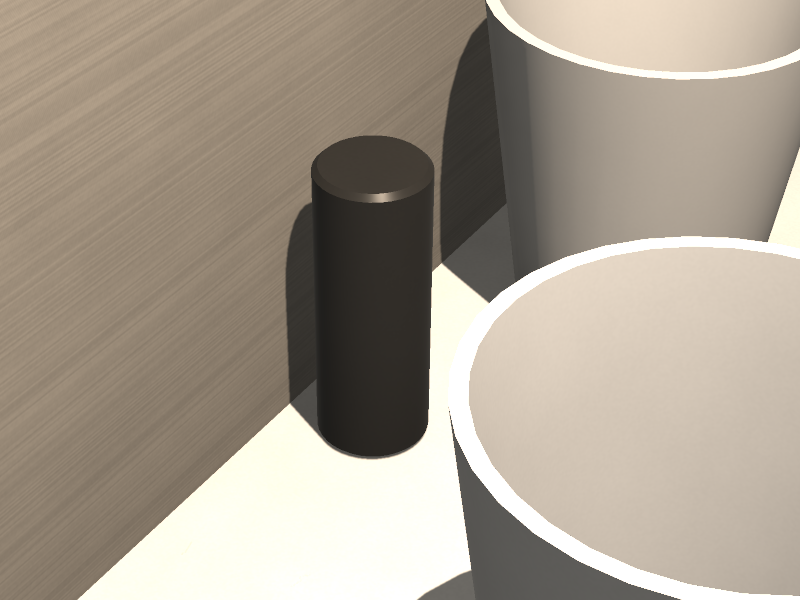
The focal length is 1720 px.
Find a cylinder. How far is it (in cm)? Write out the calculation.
Position in the image: (372, 292)
Edges: (373, 135), (373, 456)
Span in pixels = 456 - 135 = 321 px
Real span ≈ 7.3 cm
Distance = focal length * real span / span in pixels = 1720 * 7.3 / 321 = 39.1 cm
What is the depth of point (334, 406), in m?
0.38
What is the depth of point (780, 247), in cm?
28.5
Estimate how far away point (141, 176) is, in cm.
32.1
